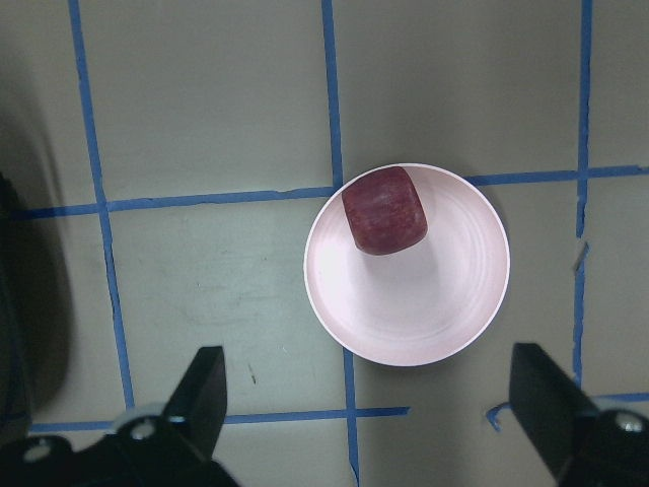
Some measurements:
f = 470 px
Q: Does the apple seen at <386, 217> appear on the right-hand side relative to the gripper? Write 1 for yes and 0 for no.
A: 1
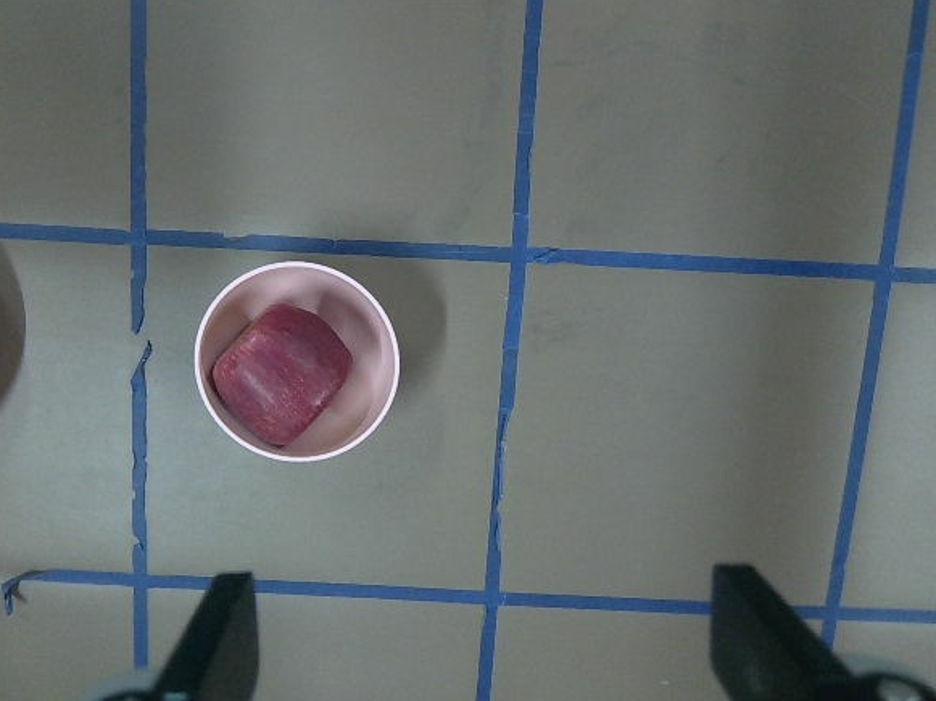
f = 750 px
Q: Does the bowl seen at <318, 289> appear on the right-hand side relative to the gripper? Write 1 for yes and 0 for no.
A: 0
